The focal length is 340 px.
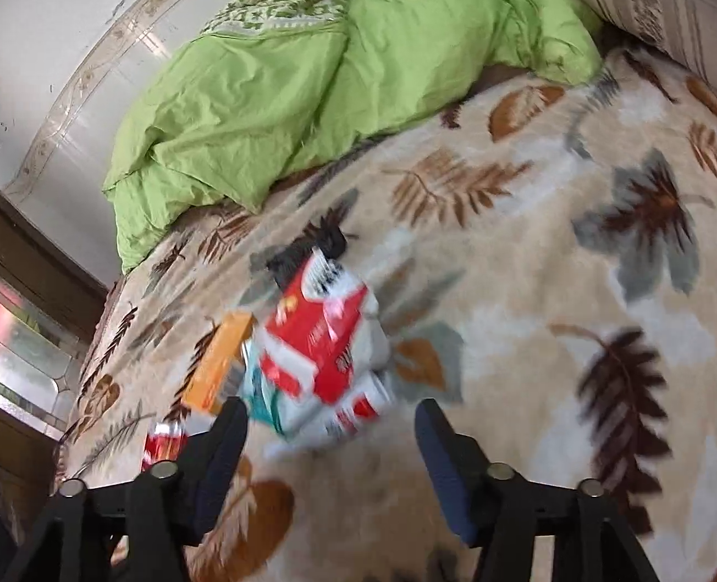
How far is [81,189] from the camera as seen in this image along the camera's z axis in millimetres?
786

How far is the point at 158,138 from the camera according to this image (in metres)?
0.473

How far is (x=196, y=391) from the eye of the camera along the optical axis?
27.8 cm

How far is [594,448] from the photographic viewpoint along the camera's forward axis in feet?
0.430

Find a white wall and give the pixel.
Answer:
(34,45)

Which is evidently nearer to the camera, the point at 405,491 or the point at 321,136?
the point at 405,491

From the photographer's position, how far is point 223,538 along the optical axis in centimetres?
18.7

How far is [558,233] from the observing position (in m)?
0.228

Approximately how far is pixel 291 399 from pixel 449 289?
0.461ft

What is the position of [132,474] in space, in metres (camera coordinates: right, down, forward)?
(-0.249, 0.202, 0.273)

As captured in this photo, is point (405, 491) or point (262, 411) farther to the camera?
point (262, 411)

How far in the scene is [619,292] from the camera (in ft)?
0.574

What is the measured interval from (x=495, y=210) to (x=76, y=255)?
125.2 centimetres

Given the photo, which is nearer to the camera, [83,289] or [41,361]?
[41,361]

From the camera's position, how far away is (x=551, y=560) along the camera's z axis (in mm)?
105

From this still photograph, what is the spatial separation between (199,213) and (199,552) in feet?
1.927

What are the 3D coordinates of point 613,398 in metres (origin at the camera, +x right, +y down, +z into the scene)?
(0.144, 0.056, 0.141)

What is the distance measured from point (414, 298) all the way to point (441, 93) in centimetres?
35.6
